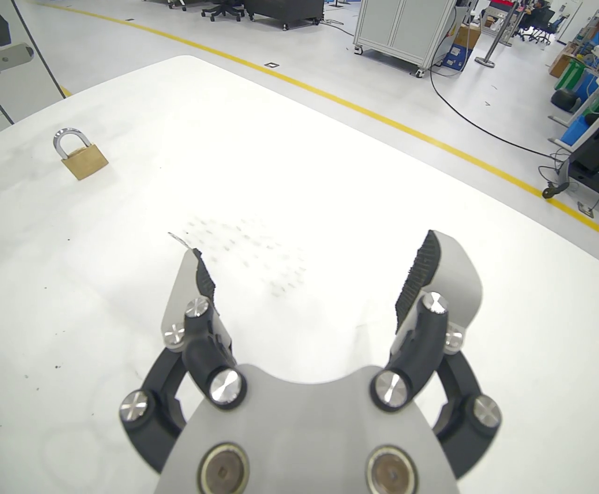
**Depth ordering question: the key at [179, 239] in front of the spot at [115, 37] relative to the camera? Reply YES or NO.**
YES

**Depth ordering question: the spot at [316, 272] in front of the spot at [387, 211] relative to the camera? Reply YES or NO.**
YES

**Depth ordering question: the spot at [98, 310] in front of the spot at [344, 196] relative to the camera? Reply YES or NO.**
YES

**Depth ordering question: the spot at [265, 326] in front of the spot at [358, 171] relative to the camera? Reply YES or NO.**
YES

